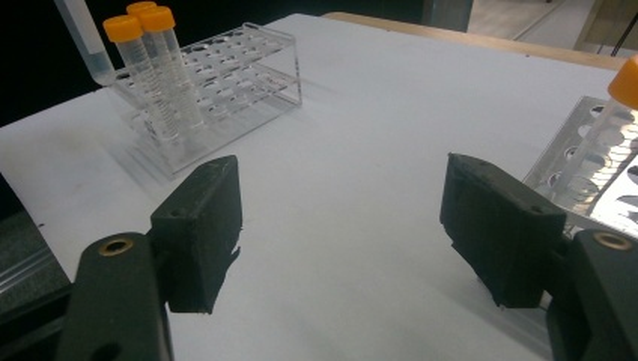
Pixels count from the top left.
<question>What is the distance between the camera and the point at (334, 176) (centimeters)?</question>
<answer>Its depth is about 26.5 cm.</answer>
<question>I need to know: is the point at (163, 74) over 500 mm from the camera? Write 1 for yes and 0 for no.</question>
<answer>0</answer>
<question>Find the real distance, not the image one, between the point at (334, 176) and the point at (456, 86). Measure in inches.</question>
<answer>Straight line: 7.7 in.</answer>
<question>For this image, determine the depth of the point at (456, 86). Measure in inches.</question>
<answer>Roughly 14.1 in.</answer>
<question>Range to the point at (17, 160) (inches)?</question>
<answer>Its depth is about 12.5 in.</answer>
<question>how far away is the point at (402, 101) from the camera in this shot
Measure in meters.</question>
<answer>The depth is 0.343 m.</answer>
